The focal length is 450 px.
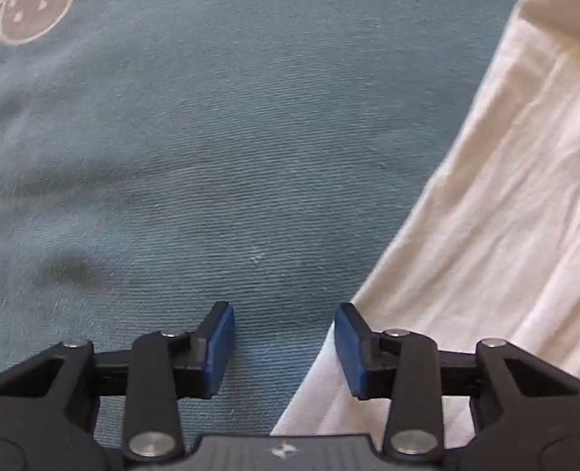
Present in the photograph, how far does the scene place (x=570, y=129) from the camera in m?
0.15

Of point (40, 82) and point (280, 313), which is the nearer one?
point (280, 313)

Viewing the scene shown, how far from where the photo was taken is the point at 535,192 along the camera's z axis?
14.7 centimetres

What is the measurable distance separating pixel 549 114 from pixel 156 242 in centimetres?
16.5

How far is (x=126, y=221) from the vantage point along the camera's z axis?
0.17 metres

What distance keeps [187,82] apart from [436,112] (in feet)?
0.35

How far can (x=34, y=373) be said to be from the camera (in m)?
0.08

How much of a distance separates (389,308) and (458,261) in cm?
2.9

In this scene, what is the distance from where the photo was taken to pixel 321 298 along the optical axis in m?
0.16

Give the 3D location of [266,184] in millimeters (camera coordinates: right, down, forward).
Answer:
(-9, -19, 171)

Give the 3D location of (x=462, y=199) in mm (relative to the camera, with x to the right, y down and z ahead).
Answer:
(61, -12, 150)

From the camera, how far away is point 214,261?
16.6cm

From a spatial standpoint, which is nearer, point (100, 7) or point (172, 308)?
point (172, 308)

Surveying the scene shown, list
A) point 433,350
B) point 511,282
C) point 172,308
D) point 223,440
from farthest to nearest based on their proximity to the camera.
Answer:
point 172,308 → point 511,282 → point 433,350 → point 223,440

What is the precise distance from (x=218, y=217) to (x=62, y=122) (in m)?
0.09

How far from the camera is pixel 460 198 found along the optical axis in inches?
5.92

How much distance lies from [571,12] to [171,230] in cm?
20.2

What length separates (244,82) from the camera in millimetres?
182

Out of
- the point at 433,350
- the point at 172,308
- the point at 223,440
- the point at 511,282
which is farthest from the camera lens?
the point at 172,308

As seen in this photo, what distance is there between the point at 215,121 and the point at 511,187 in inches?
4.68

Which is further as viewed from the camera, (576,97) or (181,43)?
(181,43)

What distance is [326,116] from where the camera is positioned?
0.17 meters

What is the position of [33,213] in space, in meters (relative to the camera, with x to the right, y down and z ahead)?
(-0.116, -0.009, 0.178)
